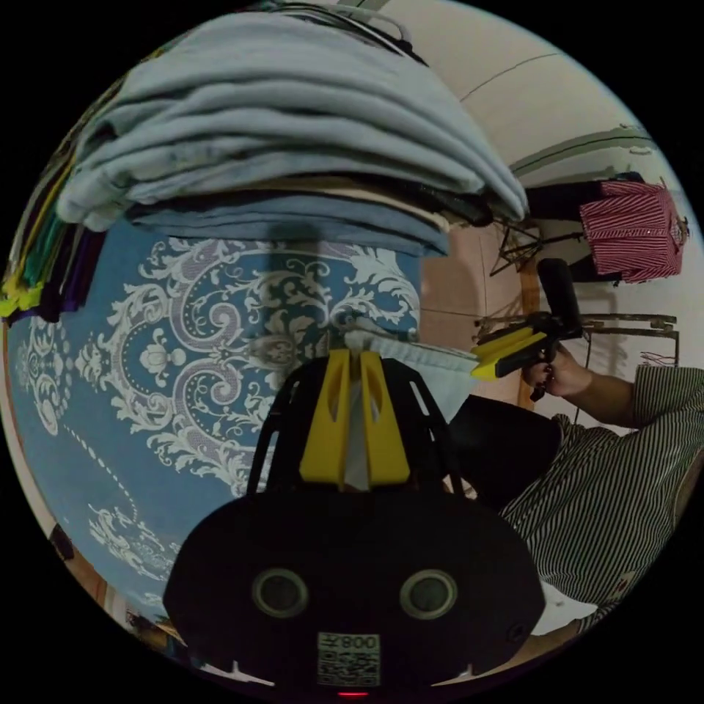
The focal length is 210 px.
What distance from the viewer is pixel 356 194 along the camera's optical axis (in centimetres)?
17.7

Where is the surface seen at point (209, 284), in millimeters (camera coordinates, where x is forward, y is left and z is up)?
(222, 197, 101)

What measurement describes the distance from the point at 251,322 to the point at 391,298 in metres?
0.209

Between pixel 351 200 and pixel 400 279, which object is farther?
pixel 400 279

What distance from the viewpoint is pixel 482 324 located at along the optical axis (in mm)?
1369

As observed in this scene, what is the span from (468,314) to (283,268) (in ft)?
4.822

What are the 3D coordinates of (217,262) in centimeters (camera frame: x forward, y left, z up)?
(22.2, 18.8, 13.1)

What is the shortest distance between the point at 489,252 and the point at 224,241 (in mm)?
1960

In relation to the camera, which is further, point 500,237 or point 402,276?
point 500,237

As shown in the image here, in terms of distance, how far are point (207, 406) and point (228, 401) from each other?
3.3 cm

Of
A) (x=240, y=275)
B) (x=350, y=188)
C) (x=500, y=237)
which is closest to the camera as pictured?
(x=350, y=188)

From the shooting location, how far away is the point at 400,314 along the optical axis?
0.321 m

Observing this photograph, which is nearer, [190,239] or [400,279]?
[190,239]

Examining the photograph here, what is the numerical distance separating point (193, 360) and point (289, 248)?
7.93 inches

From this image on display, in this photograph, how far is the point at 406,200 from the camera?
18.6cm

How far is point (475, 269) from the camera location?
137.0cm

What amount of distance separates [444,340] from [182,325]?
135.7 centimetres

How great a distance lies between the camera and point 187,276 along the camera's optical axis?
0.680ft

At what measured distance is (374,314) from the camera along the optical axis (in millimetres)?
306

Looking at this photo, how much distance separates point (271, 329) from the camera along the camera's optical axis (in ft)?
0.850

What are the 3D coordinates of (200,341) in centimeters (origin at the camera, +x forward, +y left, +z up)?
(22.6, 20.8, 2.5)

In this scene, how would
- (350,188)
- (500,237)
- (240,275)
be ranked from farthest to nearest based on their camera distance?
1. (500,237)
2. (240,275)
3. (350,188)

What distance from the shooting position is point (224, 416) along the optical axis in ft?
0.809
